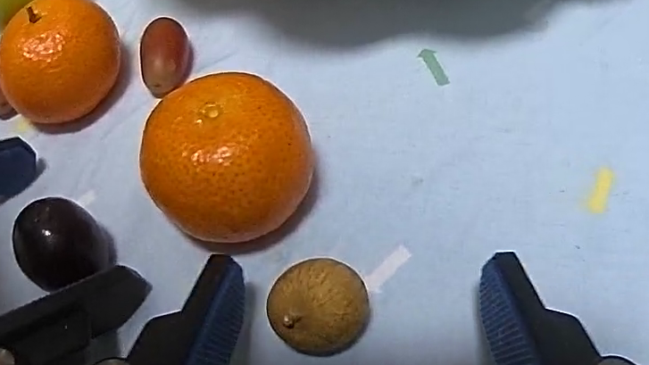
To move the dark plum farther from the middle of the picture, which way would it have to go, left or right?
left
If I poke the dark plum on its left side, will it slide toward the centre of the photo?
yes
